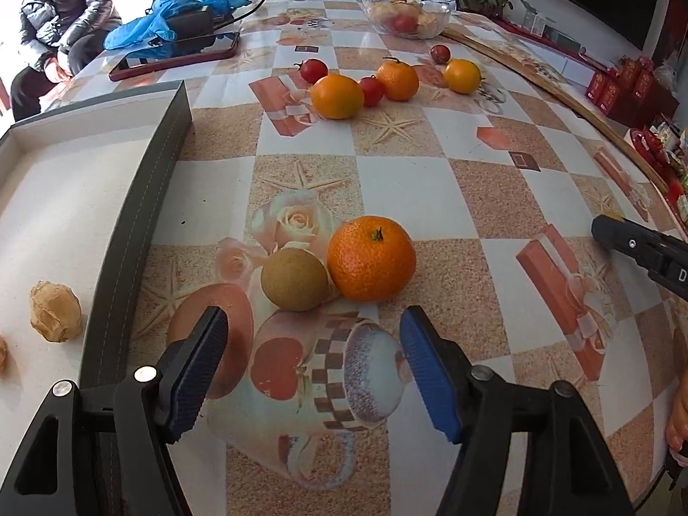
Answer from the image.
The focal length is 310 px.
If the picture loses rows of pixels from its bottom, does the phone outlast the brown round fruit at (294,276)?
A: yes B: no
A

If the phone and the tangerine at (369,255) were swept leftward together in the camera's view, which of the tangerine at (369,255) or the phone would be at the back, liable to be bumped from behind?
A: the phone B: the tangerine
B

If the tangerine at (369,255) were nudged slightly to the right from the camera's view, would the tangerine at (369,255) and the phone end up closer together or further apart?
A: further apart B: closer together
A

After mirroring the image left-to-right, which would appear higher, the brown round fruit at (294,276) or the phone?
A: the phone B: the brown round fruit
A

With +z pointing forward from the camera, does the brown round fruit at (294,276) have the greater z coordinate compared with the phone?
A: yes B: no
B

